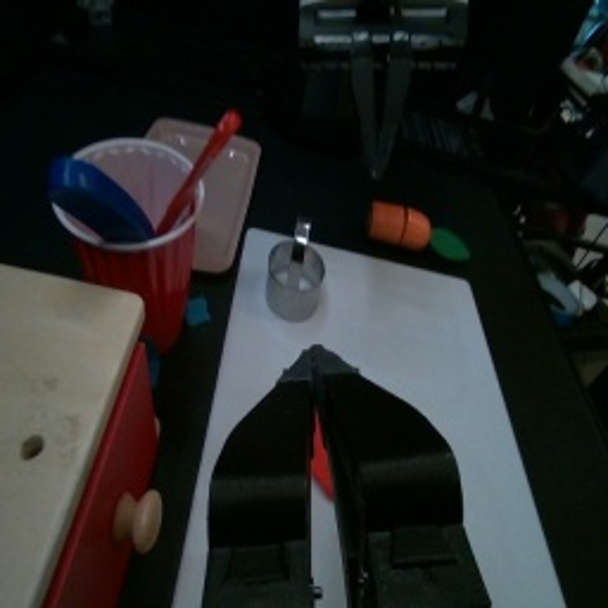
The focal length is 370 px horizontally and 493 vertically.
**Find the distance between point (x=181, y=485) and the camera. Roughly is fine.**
26 cm

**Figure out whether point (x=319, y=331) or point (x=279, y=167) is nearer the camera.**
point (x=319, y=331)

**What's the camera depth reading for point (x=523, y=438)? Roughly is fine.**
33 cm

